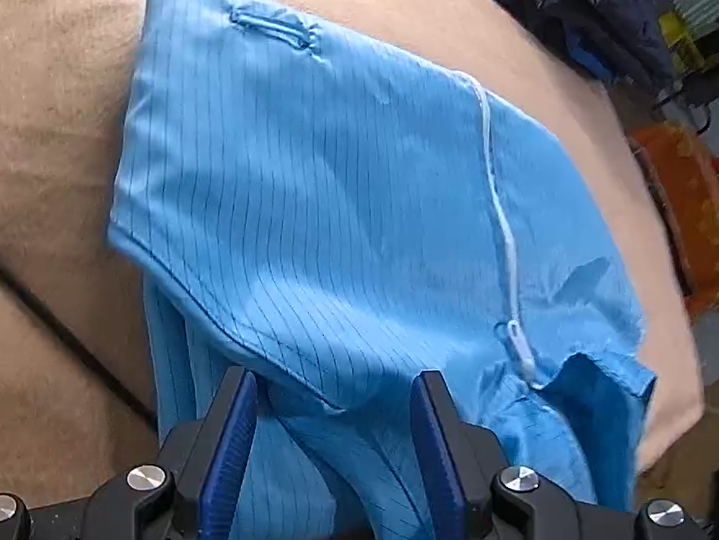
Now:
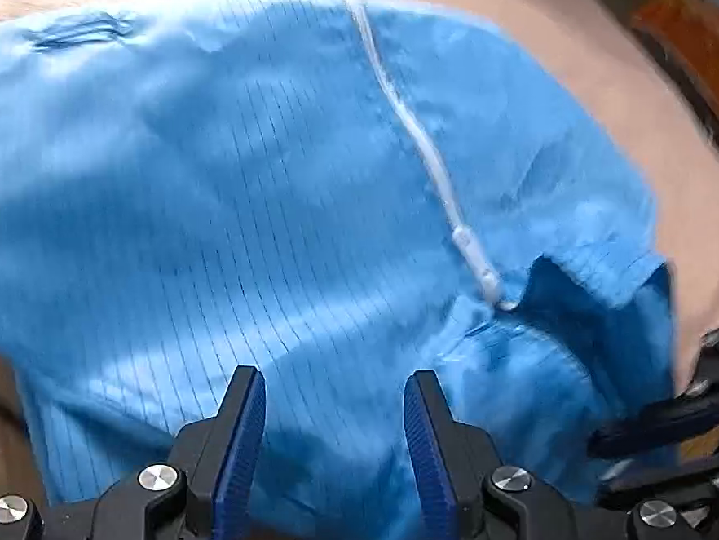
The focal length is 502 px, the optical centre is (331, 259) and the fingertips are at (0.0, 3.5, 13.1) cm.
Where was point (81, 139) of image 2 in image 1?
[271, 138]
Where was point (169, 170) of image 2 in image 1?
[336, 202]
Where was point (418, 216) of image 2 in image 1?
[490, 296]
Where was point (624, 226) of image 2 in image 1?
[615, 343]
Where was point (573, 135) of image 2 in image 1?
[603, 261]
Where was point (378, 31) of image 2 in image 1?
[494, 125]
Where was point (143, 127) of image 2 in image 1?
[320, 150]
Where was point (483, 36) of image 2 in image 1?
[561, 156]
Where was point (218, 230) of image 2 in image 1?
[364, 270]
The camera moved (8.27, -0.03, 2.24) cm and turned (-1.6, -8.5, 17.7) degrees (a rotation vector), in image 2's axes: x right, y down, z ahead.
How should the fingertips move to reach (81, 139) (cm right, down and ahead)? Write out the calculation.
Same point in image 1: (271, 138)
Lens distortion: too large to triangulate
Depth by eye ≈ 16.0 cm
Right of the camera ≈ -9.0 cm
Down from the camera ≈ -4.3 cm
From the fingertips = (right, down, depth) − fingertips = (-9.0, -4.3, 16.0) − (0.0, 3.5, 13.1) = (-9.0, -7.8, 2.9) cm
If I closed now, would that point be between the fingertips? no
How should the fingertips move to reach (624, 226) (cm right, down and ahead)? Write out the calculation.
Same point in image 1: (615, 343)
Lens distortion: too large to triangulate
Depth by eye ≈ 23.8 cm
Right of the camera ≈ 15.8 cm
Down from the camera ≈ -1.8 cm
From the fingertips = (right, down, depth) − fingertips = (15.8, -1.8, 23.8) − (0.0, 3.5, 13.1) = (15.8, -5.3, 10.7) cm
If I closed now, would that point be between the fingertips? no
